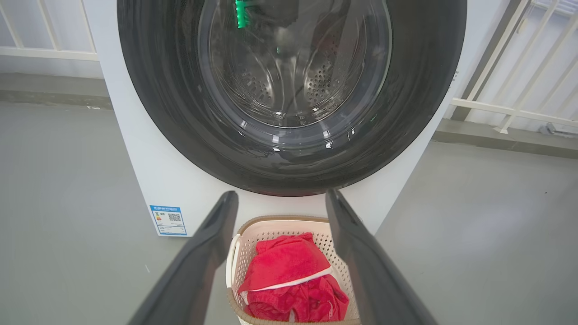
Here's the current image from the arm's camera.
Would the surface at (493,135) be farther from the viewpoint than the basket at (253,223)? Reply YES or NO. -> YES
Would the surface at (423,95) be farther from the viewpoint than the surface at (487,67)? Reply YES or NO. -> NO
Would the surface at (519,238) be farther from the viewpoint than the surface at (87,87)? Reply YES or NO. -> NO
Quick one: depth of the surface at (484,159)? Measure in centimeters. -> 125.3 centimeters
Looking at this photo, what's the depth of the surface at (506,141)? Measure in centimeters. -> 135.6 centimeters
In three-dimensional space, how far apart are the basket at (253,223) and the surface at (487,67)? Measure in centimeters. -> 166.6 centimeters
